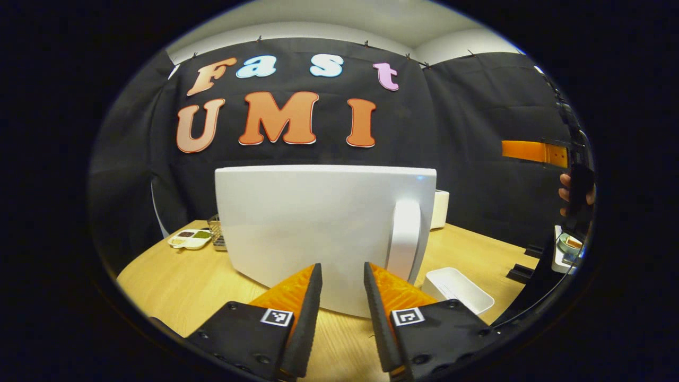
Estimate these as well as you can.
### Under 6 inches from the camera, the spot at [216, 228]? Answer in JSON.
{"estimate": false}

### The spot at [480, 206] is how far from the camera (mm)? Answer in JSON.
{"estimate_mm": 726}

